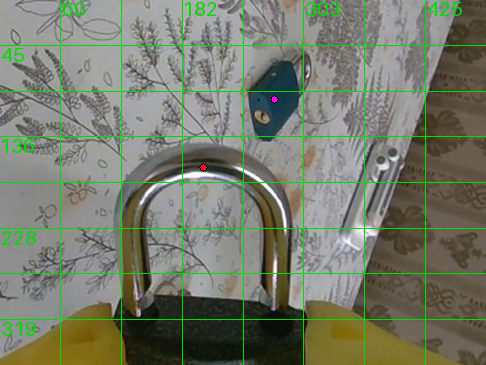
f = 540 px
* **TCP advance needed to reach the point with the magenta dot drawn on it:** 23 centimetres
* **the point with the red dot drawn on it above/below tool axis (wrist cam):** Up 4 centimetres
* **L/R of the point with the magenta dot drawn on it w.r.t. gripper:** Right
